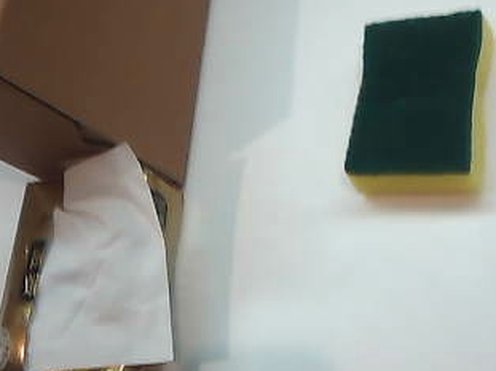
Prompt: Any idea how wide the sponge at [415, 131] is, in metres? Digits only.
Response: 0.068

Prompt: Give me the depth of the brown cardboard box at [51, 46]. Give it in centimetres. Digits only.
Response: 40.9

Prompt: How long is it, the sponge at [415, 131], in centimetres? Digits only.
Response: 10.5

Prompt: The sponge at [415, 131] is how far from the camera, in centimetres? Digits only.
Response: 39.9

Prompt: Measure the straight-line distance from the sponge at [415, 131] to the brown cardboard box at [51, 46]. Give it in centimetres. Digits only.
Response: 20.9

